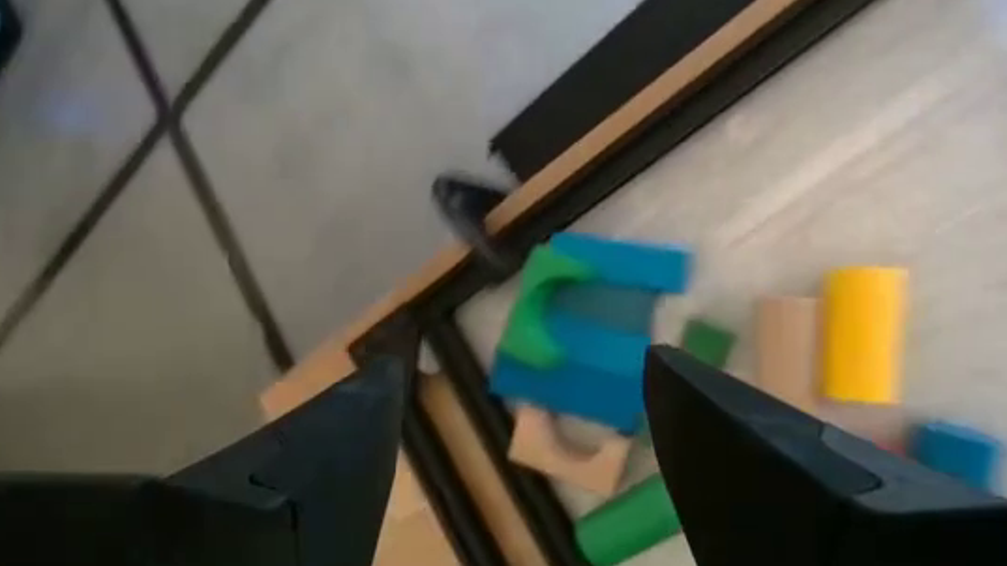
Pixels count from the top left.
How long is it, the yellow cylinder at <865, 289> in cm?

6.1 centimeters

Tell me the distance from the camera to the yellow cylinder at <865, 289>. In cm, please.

27.0 centimeters

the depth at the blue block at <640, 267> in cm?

32.9 centimeters

